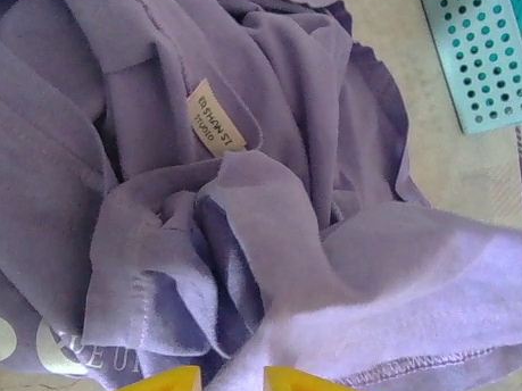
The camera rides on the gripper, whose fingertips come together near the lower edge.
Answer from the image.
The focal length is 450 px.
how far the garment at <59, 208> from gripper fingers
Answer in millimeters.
111
